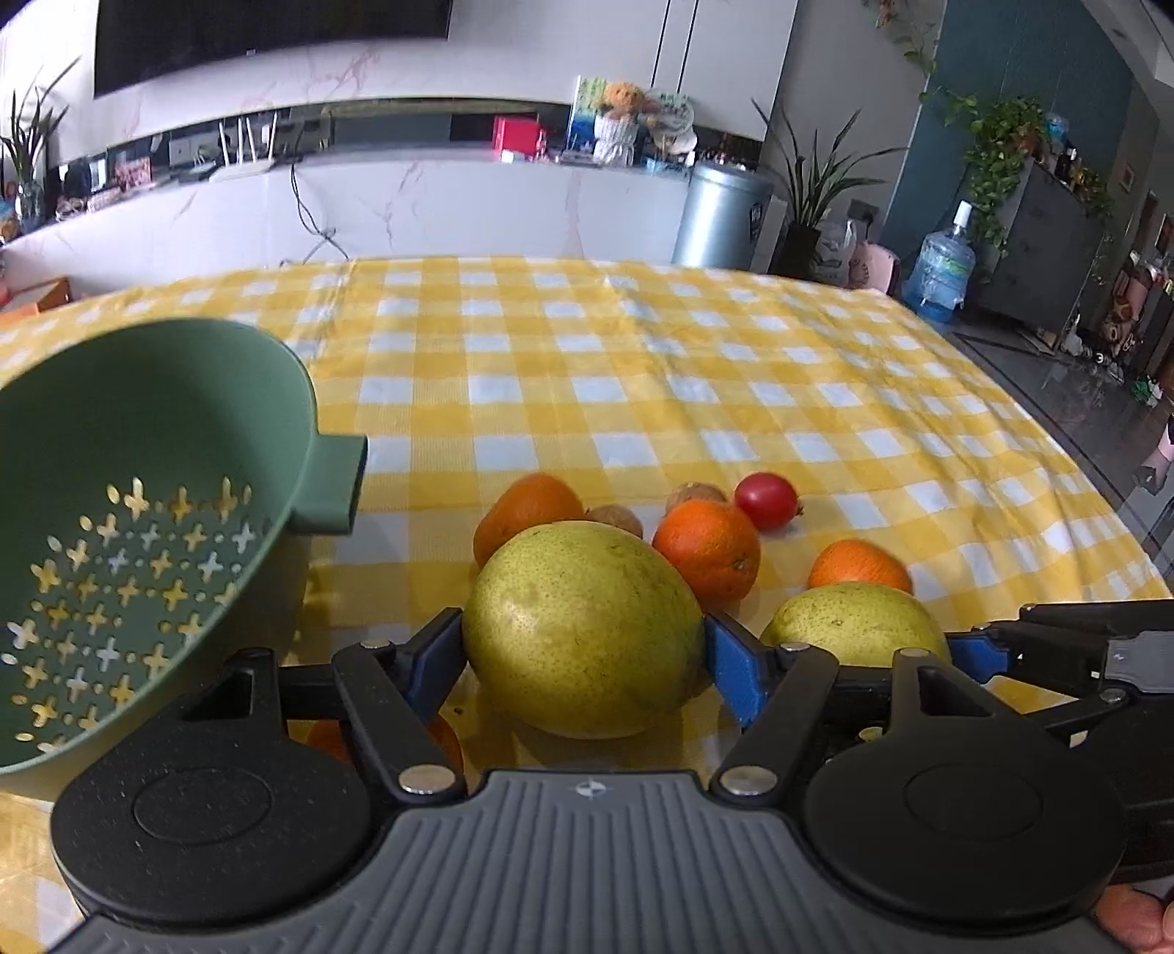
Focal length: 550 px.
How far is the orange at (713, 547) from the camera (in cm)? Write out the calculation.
Physical size ~ 4.3 cm
Edge pixels: (678, 505), (750, 591)
Apparent size = sqrt((750 - 678)**2 + (591 - 505)**2) = 112 px
Distance = focal length * physical size / apparent size = 550 * 4.3 / 112 = 21.1 cm
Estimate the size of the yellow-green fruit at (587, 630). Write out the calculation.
Physical size ~ 6.0 cm
Edge pixels: (463, 630), (702, 630)
Apparent size = 702 - 463 = 239 px
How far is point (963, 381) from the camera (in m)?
0.45
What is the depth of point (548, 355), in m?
0.34
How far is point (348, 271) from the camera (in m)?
0.41
